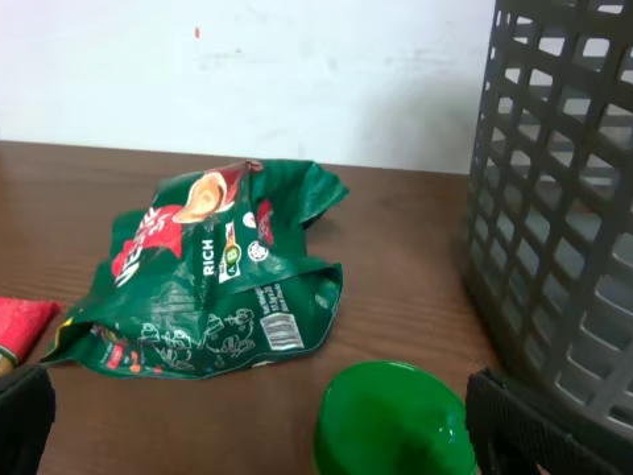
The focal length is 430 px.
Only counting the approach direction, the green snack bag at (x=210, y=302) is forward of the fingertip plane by 16 cm.
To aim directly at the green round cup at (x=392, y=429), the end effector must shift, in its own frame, down.
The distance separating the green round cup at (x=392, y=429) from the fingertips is 11 cm.
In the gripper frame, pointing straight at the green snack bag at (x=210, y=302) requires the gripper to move down.
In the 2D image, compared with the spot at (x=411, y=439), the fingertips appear higher.
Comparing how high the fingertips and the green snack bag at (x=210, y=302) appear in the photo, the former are lower.
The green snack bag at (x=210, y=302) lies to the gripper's left.
